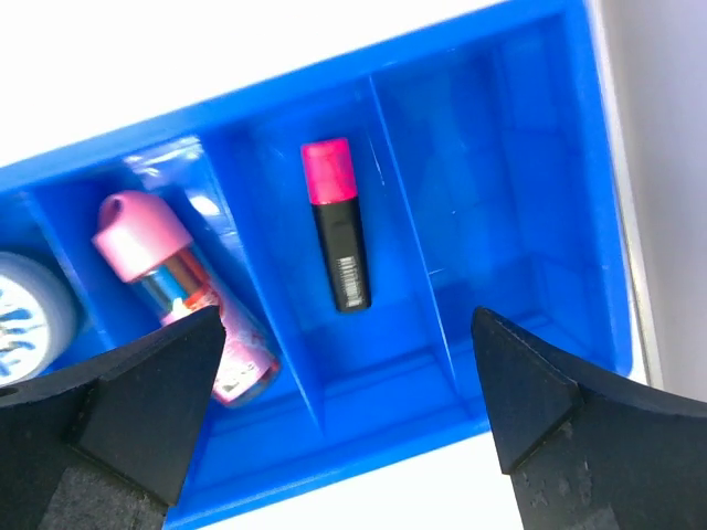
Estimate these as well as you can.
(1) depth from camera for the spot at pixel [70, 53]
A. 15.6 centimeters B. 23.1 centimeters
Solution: B. 23.1 centimeters
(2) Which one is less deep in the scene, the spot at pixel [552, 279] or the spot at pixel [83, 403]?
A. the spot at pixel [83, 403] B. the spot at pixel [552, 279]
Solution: A. the spot at pixel [83, 403]
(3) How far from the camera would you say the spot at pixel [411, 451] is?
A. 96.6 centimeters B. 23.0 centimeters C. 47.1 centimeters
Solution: B. 23.0 centimeters
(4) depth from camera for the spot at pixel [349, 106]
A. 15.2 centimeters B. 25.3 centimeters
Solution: B. 25.3 centimeters
